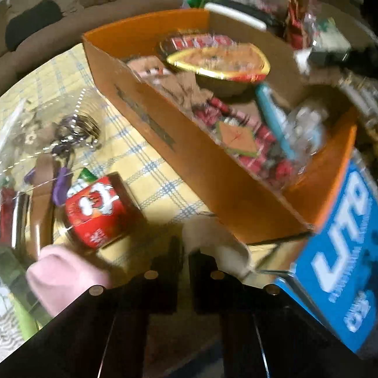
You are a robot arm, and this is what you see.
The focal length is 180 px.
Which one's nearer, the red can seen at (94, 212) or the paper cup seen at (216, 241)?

The red can.

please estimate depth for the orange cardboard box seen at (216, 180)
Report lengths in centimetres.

11.6cm.

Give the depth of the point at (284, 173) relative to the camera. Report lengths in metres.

0.137m.

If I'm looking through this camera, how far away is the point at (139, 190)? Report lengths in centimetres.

16.9cm.

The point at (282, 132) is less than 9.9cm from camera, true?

No.

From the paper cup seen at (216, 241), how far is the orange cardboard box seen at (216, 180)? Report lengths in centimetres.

5.6cm.

